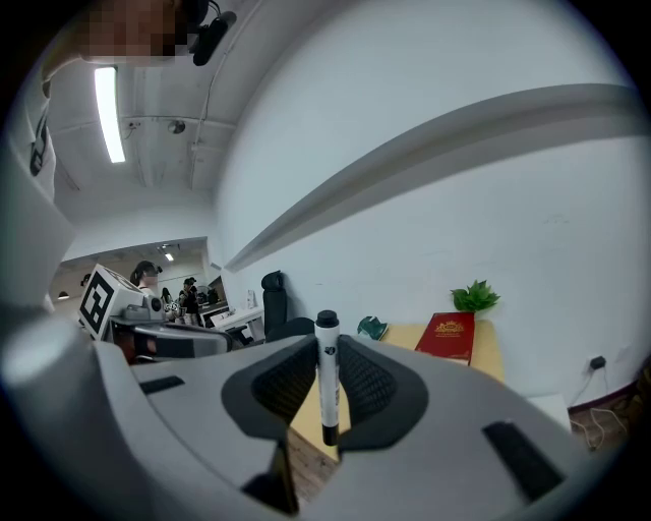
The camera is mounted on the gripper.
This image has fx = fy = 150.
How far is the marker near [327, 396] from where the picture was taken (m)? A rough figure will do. Around 0.10 meters.
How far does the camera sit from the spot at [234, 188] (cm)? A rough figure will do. Around 159 centimeters.
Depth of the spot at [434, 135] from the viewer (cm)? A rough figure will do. Around 42 centimeters.
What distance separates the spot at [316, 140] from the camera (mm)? Around 666 millimeters.
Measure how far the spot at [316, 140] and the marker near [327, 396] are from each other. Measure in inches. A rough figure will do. Around 36 inches.
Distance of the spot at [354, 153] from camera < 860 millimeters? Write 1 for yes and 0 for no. 1
